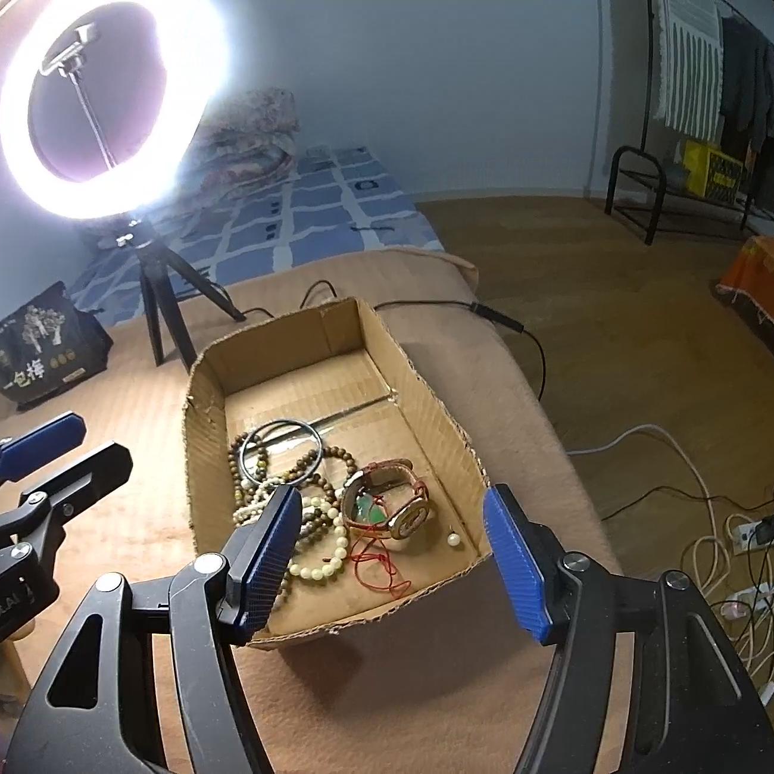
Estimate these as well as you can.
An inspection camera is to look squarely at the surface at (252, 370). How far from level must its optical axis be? approximately 10°
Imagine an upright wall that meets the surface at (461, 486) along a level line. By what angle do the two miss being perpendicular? approximately 80°
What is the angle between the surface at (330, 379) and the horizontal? approximately 2°
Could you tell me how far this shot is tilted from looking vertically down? approximately 43°
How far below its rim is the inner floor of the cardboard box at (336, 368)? approximately 5.5cm
